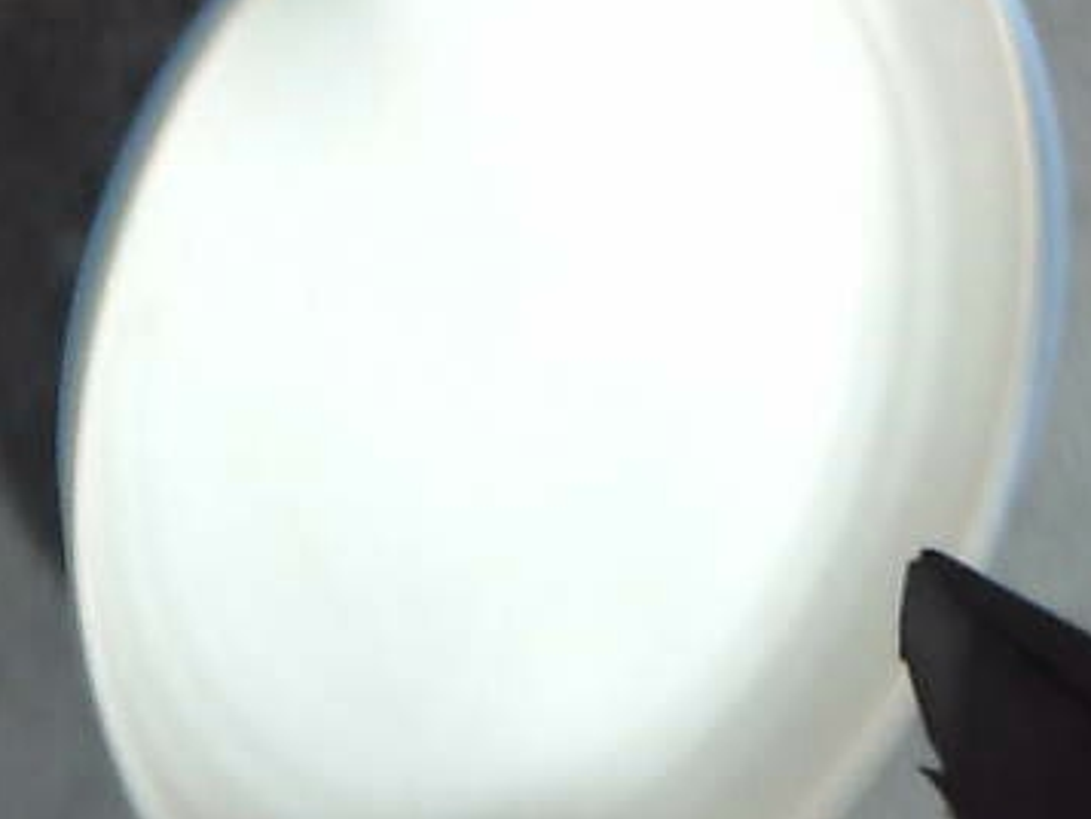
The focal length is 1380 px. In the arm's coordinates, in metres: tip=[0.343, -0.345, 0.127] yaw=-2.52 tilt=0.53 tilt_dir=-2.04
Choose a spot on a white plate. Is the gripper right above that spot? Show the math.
White plate: pixel (566, 285)
Going straight down, the gripper lands at: (128, 410)
Offset right in the image ≈ 0.081 m
Offset up in the image ≈ 0.011 m
Image right, in the arm's axes = (cos(yaw), sin(yaw)) = (cos(-2.52), sin(-2.52)) = (-0.813, -0.582)
Image up, in the arm's axes = (-sin(yaw), cos(yaw)) = (0.582, -0.813)
Move = offset right × image right + offset up × image up = 0.081 × (-0.813, -0.582) + 0.011 × (0.582, -0.813) = (-0.059, -0.056) m
Goal = tip + move = (0.343, -0.345) + (-0.059, -0.056) = (0.284, -0.401) m
Length of the move = √((-0.059)² + (-0.056)²) = 0.081 m
Lined up (within 0.02 m)? 0.081 ≥ 0.02, so no
